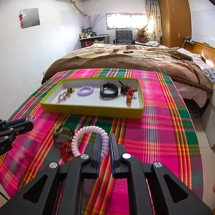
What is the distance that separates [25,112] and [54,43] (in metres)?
1.93

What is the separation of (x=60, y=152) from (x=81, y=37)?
2957 millimetres

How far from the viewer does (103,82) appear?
1.110ft

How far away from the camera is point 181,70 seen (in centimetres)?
66.5

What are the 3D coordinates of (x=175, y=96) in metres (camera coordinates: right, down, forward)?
(0.226, -0.039, 0.281)

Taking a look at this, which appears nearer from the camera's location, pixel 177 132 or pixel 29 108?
pixel 177 132

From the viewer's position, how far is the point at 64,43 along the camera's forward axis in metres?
1.79

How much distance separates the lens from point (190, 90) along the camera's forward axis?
630 millimetres

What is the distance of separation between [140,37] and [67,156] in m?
2.90

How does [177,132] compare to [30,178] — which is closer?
[30,178]

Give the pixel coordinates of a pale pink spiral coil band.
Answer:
[88, 137]

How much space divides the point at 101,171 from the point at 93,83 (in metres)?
0.28

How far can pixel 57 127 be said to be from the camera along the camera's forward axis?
0.21 meters

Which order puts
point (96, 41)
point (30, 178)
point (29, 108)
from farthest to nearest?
point (96, 41) > point (29, 108) > point (30, 178)

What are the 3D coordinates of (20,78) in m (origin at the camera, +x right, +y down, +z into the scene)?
(-1.242, -0.427, 1.020)

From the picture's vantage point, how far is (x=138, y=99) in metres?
0.28

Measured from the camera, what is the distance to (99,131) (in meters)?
0.13

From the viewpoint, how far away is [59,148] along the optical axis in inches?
6.95
